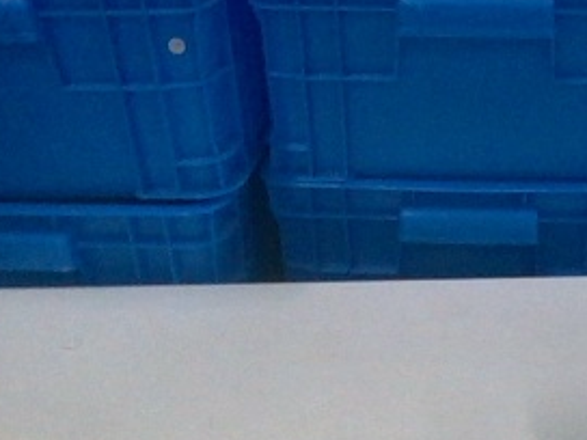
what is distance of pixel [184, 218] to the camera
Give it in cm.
Approx. 63.7 centimeters.
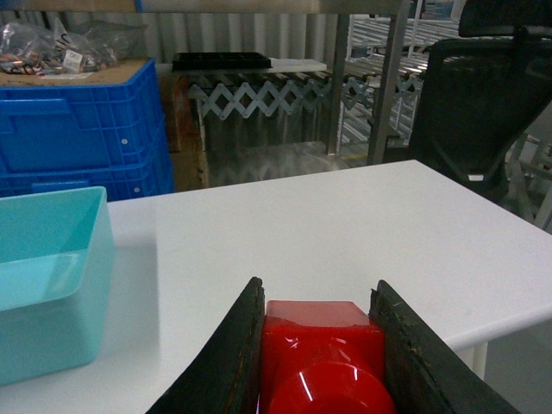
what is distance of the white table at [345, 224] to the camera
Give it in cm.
Approx. 63.4 centimeters.
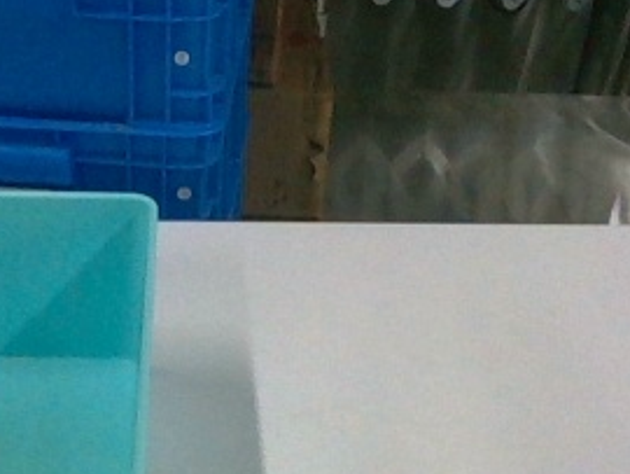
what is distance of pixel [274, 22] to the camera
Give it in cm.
Approx. 105.2 centimeters.
